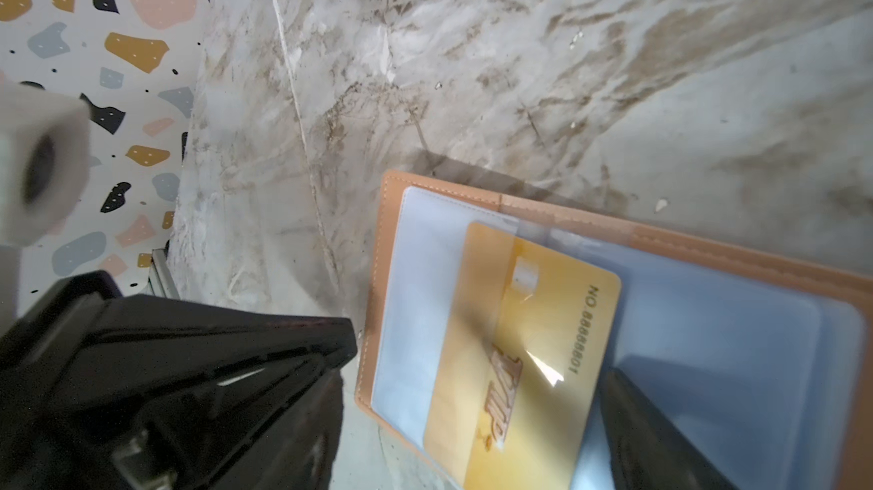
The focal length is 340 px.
Question: What's the horizontal offset of the gold credit card located at <534, 303> from the tool tip in this view, in m?
Answer: right: 0.019 m

Question: How far in front of the tool tip does the gold credit card located at <534, 303> sit along the tool axis, ignoring sideways offset, in m?
Answer: roughly 0.019 m

